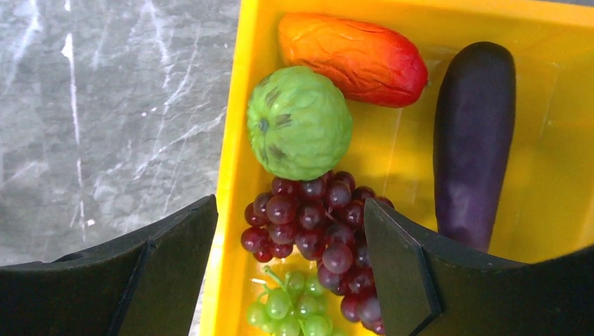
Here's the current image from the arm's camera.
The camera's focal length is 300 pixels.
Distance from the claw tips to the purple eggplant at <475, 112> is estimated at 0.145 m.
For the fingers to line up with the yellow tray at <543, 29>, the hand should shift 0.152 m to the right.
